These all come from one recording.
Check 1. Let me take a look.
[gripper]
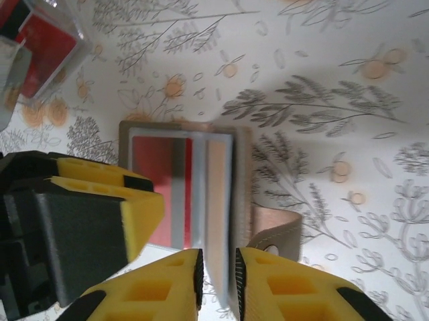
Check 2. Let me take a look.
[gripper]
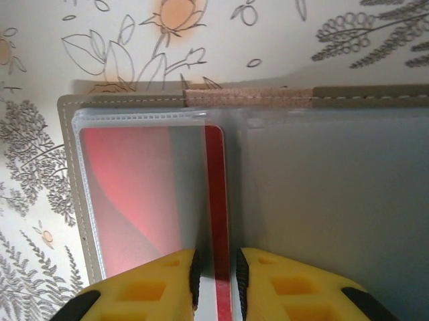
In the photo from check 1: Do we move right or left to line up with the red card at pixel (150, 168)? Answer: left
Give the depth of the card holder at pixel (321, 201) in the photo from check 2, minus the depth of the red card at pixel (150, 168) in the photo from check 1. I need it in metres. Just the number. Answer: -0.134
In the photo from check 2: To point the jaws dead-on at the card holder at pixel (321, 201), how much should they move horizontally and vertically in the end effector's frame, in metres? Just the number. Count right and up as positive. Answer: [+0.028, +0.032]
